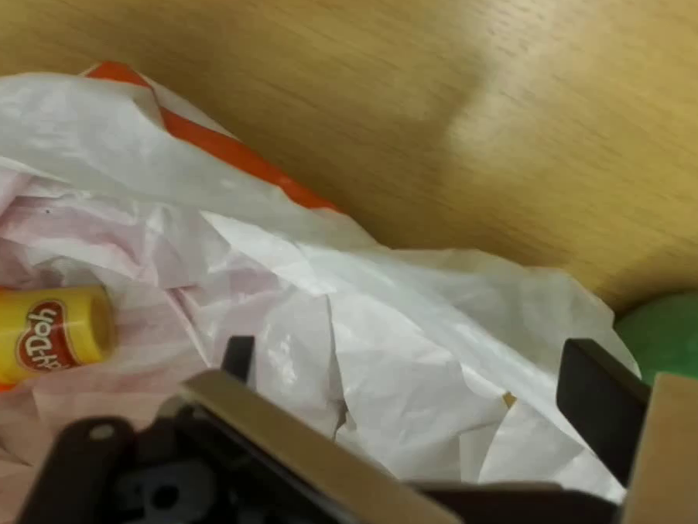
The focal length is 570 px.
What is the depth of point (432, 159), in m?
0.242
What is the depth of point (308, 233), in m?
0.204
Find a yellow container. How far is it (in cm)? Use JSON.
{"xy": [76, 313], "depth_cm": 25.9}
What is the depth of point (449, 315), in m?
0.202
